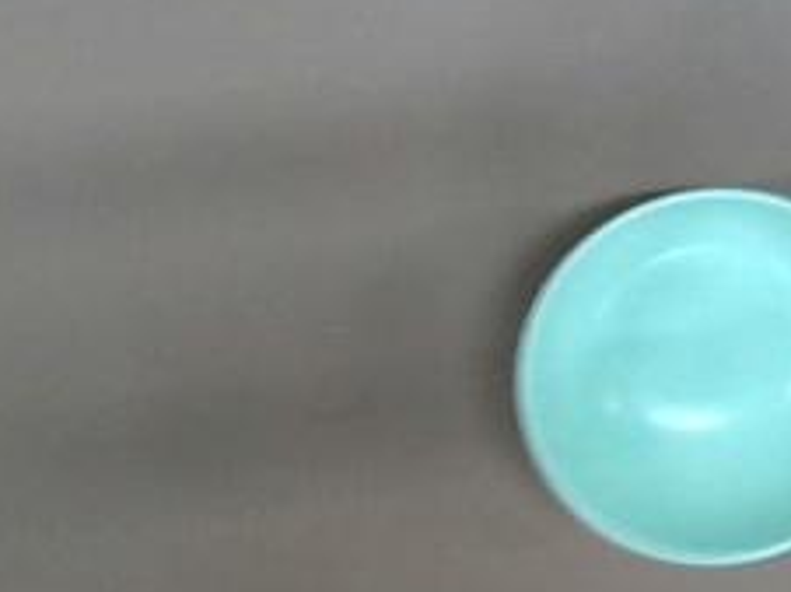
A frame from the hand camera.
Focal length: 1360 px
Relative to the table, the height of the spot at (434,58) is 0.0 inches.
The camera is 19.6 inches above the table.
